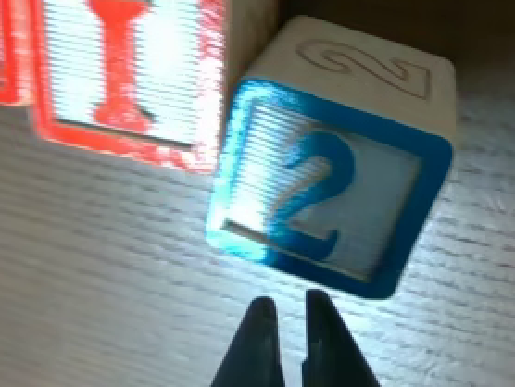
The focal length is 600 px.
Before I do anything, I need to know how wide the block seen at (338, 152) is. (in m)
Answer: 0.029 meters
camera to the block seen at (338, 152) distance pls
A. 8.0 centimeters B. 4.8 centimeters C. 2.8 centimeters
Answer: A
